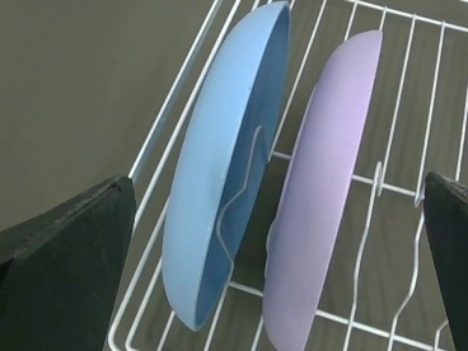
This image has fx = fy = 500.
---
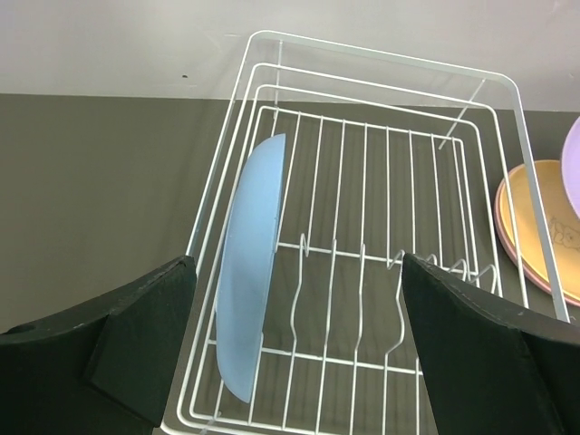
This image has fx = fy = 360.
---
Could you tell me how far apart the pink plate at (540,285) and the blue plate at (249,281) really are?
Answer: 0.358 m
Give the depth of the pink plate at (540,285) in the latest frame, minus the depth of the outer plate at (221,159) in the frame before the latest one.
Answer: 0.175 m
